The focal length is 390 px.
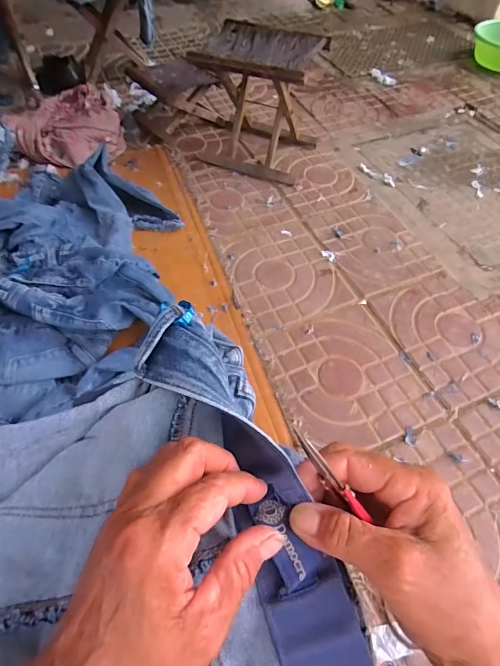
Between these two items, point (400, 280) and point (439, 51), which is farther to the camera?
point (439, 51)

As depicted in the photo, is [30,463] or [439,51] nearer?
[30,463]

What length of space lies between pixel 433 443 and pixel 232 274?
1.976 feet

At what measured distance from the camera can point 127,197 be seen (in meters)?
1.12

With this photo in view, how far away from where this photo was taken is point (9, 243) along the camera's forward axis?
0.97 meters

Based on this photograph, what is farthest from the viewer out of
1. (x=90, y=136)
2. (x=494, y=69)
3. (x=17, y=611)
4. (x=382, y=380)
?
(x=494, y=69)

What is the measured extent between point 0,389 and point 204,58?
1000mm

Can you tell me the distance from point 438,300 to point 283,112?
0.75m

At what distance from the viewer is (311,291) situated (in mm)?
982

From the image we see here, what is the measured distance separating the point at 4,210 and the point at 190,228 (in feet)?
1.51

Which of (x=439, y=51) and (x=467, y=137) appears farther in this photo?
(x=439, y=51)

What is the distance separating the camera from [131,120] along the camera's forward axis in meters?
1.56

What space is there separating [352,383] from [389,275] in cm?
35.7

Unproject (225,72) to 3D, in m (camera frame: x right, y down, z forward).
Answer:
(-0.071, -0.751, 1.125)

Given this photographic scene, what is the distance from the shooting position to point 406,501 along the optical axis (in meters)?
0.20

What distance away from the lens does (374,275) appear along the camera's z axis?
1.02m

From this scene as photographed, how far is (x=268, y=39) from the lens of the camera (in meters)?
1.17

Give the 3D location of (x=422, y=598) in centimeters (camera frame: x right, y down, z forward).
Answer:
(7.7, 11.8, 17.3)

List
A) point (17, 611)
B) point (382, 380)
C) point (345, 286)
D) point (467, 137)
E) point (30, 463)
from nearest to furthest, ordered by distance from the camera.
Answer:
1. point (17, 611)
2. point (30, 463)
3. point (382, 380)
4. point (345, 286)
5. point (467, 137)

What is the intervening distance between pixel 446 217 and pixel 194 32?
77.96 inches

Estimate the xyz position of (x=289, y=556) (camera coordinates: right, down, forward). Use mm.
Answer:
(21, 117, 204)

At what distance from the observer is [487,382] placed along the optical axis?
2.747 feet

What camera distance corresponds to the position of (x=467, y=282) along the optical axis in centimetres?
102.3
